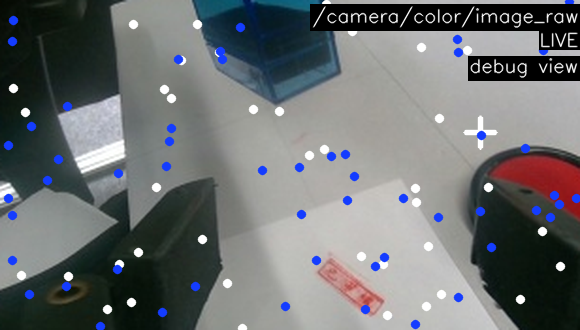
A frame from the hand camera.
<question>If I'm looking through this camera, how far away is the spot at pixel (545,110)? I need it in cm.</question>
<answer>24.8</answer>
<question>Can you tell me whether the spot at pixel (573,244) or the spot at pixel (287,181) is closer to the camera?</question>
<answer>spot at pixel (573,244)</answer>
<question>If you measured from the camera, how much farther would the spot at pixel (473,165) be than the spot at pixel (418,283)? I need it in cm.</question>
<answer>3.9</answer>
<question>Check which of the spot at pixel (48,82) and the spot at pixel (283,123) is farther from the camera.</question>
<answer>spot at pixel (48,82)</answer>
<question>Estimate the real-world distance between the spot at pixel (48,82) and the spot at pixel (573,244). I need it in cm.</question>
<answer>42.5</answer>
